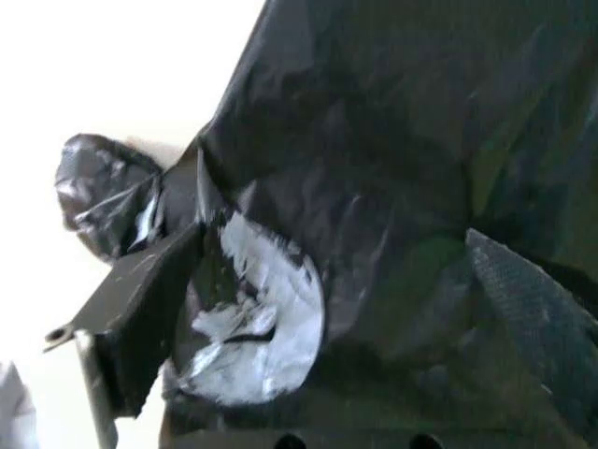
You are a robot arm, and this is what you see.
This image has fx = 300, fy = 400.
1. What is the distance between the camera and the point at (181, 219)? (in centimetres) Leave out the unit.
13.7
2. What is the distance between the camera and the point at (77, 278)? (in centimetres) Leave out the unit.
20.3
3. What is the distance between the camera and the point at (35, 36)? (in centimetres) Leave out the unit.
14.0
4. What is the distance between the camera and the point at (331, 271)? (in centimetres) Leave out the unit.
14.2
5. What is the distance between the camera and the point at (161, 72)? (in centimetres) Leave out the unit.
13.7
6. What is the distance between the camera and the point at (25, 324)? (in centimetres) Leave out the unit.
23.4
